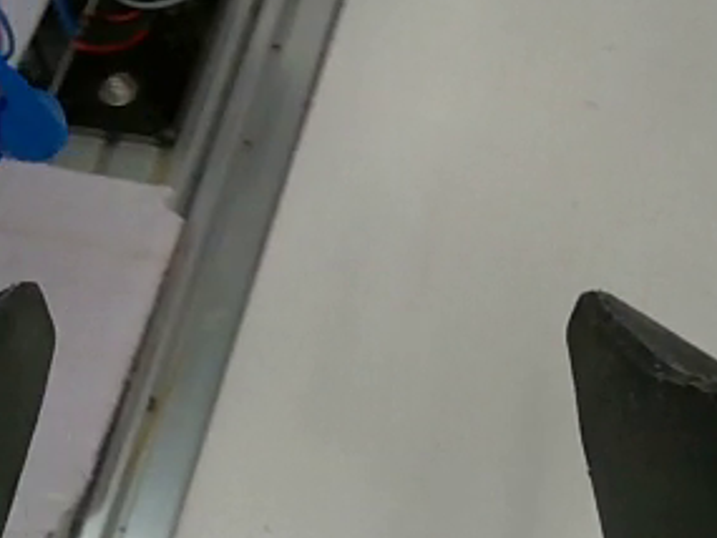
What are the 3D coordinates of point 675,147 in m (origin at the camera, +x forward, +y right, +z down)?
(0.449, 0.145, -0.056)

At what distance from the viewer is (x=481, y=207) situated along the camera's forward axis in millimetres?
448

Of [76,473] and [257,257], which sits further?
[257,257]

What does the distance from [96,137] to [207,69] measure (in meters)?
0.066

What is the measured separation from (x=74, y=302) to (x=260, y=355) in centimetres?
9.3

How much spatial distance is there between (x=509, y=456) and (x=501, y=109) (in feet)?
0.544

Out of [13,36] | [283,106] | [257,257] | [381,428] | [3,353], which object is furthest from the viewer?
[13,36]

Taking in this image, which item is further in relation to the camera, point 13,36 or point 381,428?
point 13,36

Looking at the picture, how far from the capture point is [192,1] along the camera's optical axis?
507mm

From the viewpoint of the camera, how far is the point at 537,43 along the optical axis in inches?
18.93

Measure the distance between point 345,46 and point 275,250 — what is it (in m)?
0.117

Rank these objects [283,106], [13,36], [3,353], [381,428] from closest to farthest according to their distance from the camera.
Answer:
1. [3,353]
2. [381,428]
3. [283,106]
4. [13,36]

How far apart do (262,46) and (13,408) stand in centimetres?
39.5

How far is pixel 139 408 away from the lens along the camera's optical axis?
431mm

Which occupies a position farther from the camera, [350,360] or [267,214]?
[267,214]

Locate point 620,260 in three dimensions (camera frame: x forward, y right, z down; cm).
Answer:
(43.0, 11.3, -0.4)

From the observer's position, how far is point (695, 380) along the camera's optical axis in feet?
0.348

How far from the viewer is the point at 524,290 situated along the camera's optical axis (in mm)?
430

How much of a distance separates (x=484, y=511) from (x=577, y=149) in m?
0.170

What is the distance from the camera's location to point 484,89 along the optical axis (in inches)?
18.68

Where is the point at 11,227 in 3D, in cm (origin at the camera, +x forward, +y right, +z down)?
(47.4, -16.8, -2.0)

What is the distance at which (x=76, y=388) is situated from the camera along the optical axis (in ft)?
1.425

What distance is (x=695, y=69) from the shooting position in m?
0.465
